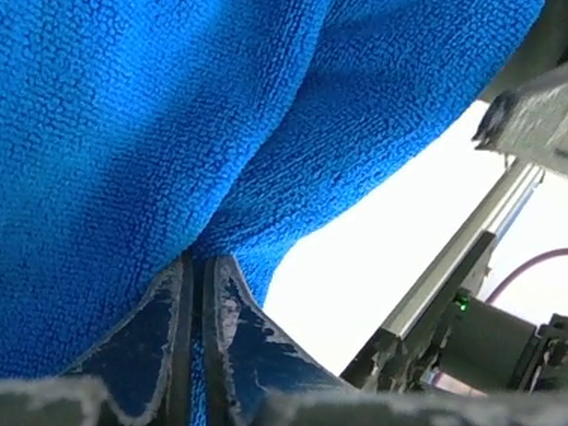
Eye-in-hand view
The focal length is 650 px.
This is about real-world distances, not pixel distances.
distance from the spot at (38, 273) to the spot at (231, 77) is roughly 0.055 m
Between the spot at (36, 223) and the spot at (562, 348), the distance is 0.426 m.
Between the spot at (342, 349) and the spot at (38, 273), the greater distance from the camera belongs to the spot at (342, 349).
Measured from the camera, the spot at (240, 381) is 0.075 m away.
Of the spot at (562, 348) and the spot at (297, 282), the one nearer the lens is the spot at (297, 282).
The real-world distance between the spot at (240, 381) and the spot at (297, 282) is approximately 0.189 m.
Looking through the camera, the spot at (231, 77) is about 0.133 m away.
